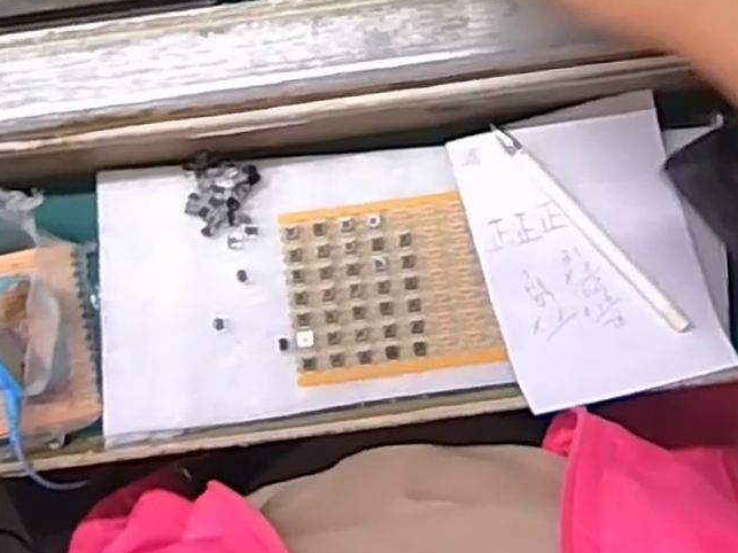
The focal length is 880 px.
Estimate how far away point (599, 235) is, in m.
0.427
